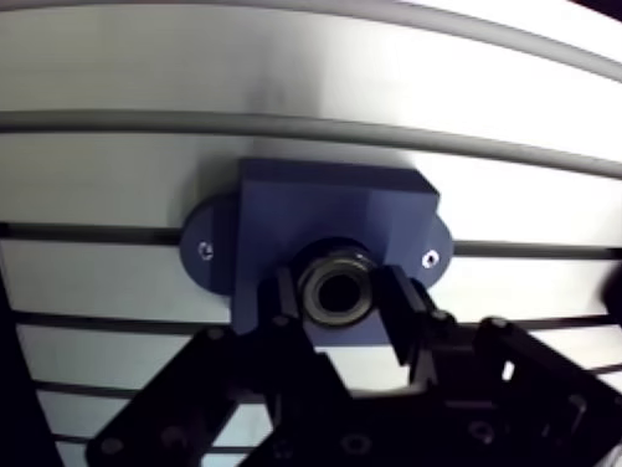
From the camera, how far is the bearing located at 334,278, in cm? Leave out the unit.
18.1
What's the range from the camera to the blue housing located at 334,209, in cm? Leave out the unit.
17.4
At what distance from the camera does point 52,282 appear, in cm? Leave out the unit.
19.6
